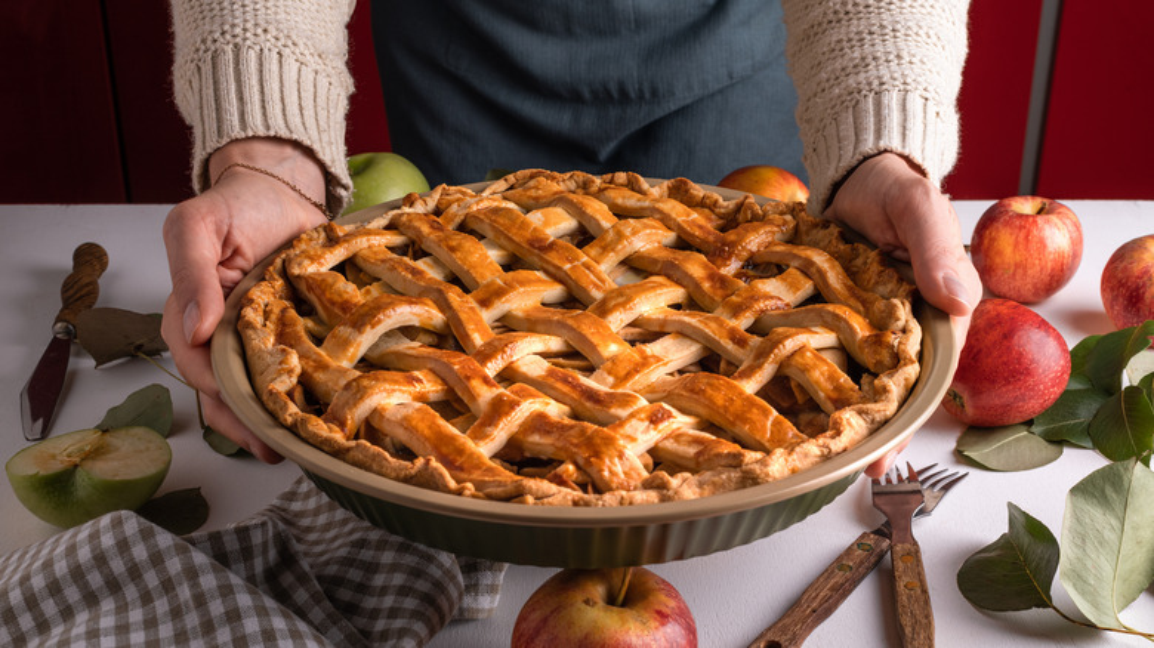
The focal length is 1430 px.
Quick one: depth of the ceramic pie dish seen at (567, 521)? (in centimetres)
about 48.7 cm

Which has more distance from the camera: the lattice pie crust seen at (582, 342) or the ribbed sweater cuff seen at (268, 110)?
the ribbed sweater cuff

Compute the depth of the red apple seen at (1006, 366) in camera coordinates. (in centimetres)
about 64.7 cm

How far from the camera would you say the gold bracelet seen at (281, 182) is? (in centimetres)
about 69.0 cm

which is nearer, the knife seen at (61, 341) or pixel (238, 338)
pixel (238, 338)

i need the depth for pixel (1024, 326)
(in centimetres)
about 65.2 cm

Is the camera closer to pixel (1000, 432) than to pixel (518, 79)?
yes

